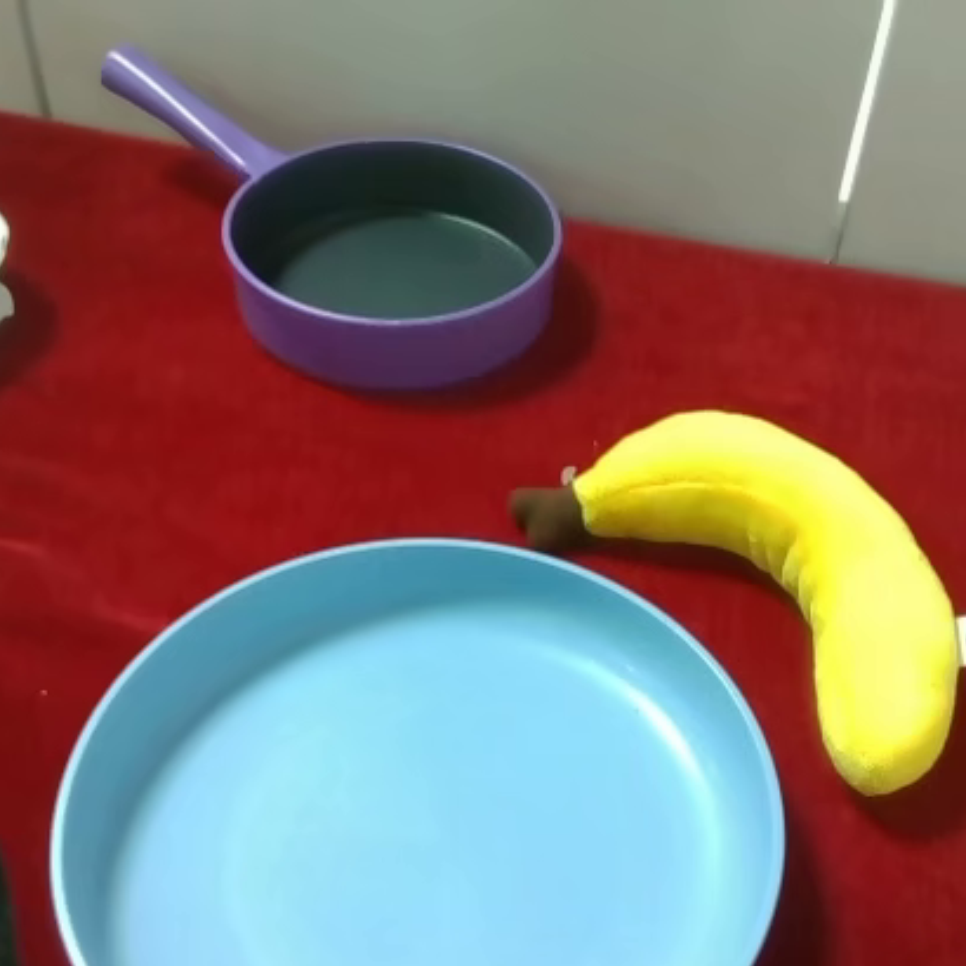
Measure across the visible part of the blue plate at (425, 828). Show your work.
Physical span ≈ 20.6 cm
Opposite edges: (53, 835), (785, 835)
Span in the image = 785 - 53 = 732 px
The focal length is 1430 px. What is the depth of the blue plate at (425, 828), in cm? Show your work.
Depth = focal length · physical span / span in the image = 1430 · 20.6 / 732 = 40.2 cm
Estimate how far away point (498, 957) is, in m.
0.415
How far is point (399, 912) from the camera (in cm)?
42.3
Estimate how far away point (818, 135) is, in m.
0.644
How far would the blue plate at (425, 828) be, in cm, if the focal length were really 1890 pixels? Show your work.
Depth = focal length · physical span / span in the image = 1890 · 20.6 / 732 = 53.2 cm
